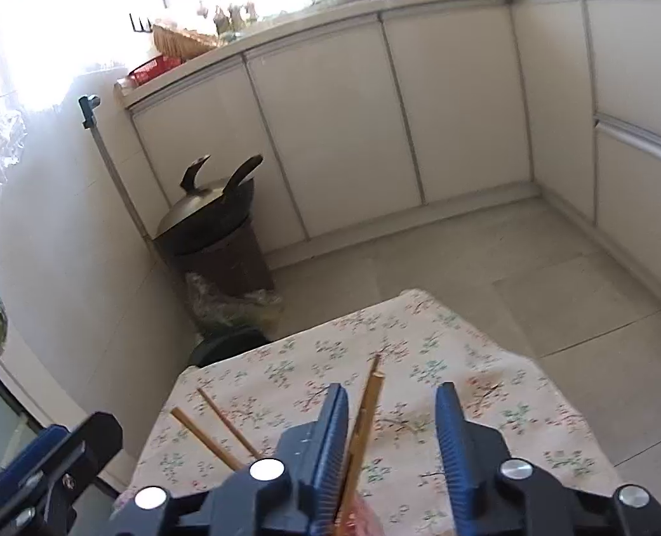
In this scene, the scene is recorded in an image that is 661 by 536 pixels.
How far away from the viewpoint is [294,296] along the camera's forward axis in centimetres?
122.1

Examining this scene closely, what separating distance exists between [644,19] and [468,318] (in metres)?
0.785

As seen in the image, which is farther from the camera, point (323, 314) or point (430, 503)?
point (323, 314)

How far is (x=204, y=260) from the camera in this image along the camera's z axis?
3.333ft

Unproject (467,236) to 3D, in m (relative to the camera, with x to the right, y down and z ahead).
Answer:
(0.433, -0.106, 1.198)

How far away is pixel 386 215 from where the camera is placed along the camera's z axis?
128.2 cm

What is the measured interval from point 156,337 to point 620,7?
4.259ft

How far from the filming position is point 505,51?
38.49 inches

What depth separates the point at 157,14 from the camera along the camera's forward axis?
1.283 m

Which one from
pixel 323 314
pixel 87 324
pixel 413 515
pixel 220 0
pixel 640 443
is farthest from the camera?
pixel 220 0

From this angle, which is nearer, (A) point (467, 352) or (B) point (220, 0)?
(A) point (467, 352)

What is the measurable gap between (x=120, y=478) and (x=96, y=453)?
526mm

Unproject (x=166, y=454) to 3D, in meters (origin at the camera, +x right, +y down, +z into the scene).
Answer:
(-0.248, 0.260, 0.487)

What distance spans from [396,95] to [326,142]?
0.821 feet

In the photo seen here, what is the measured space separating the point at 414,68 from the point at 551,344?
2.764 feet

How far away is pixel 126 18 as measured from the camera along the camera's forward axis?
105.9 centimetres

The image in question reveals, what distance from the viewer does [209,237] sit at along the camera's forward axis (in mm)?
974

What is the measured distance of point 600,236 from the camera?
0.905m

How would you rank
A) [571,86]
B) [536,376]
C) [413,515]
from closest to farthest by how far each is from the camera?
[413,515], [536,376], [571,86]

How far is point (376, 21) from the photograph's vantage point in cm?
94.9

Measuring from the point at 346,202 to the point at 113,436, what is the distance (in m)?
1.162

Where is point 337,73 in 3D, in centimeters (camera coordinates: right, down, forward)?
(0.2, -56.1, 103.1)

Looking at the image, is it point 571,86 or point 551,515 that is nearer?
point 551,515
